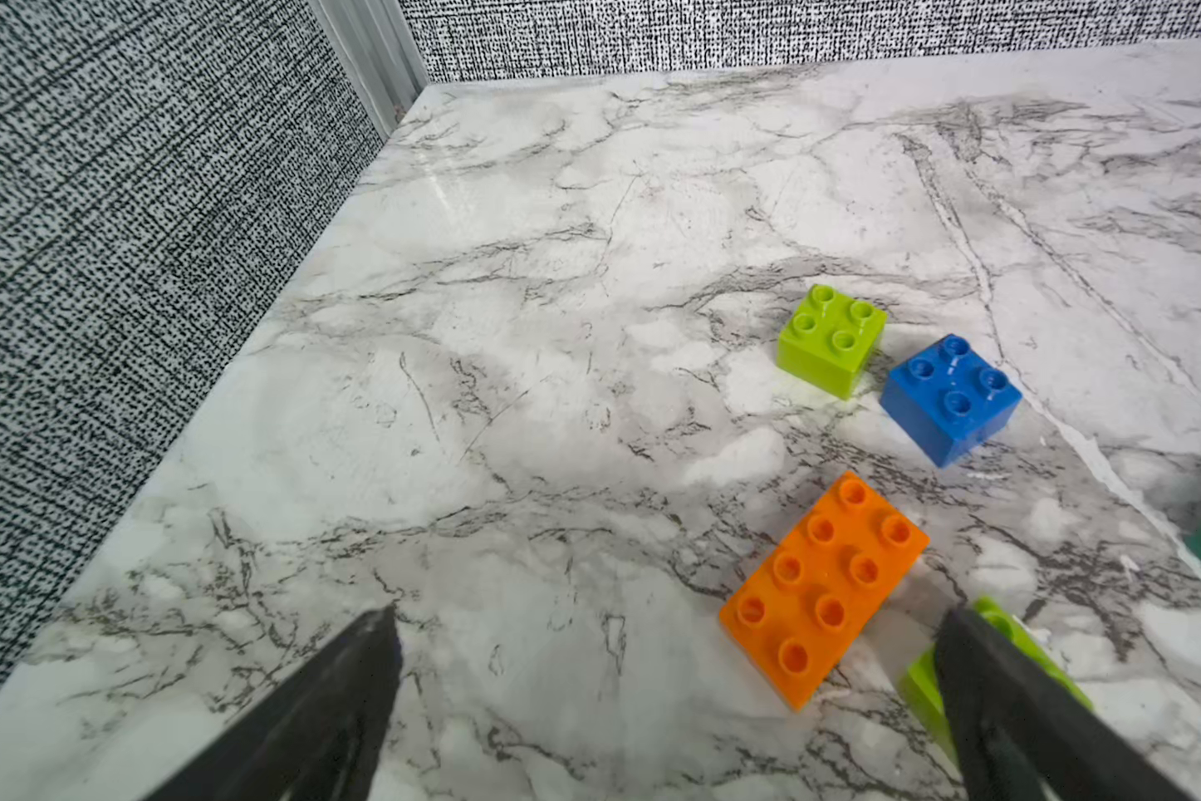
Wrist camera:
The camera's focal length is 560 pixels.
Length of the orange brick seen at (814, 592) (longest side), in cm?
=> 6.2
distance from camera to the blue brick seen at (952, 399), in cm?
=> 18.7
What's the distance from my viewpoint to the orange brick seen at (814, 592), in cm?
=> 16.6
